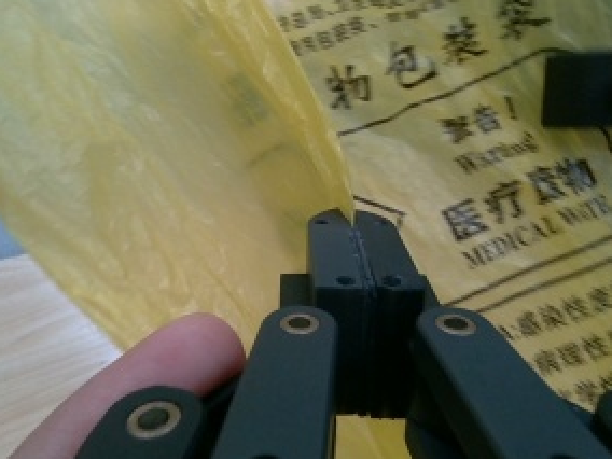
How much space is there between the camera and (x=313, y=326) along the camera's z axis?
0.071m

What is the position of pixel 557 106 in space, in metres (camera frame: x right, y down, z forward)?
(0.077, -0.038, 0.142)

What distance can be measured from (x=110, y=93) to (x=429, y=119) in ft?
0.321

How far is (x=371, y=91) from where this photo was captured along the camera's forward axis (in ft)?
0.465

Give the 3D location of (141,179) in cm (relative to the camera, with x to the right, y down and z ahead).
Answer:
(-4.7, -1.4, 13.3)

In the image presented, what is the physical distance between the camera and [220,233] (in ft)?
0.436

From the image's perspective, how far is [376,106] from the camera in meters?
0.142

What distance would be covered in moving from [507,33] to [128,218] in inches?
5.11

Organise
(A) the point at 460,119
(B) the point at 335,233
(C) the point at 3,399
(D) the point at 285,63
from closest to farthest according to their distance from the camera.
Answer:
(B) the point at 335,233 < (D) the point at 285,63 < (A) the point at 460,119 < (C) the point at 3,399

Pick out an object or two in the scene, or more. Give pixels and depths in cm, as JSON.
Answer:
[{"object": "yellow bag", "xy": [173, 147], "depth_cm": 13.7}]

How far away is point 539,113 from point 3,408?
343mm

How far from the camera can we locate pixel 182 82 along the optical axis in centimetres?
14.0

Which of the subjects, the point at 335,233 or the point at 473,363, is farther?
the point at 335,233

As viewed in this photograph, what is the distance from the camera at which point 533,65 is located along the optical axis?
0.147 meters

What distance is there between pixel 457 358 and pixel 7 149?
126 millimetres

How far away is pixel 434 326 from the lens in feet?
0.234

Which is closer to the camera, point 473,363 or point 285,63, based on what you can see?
point 473,363

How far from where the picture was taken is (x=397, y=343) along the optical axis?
0.082m
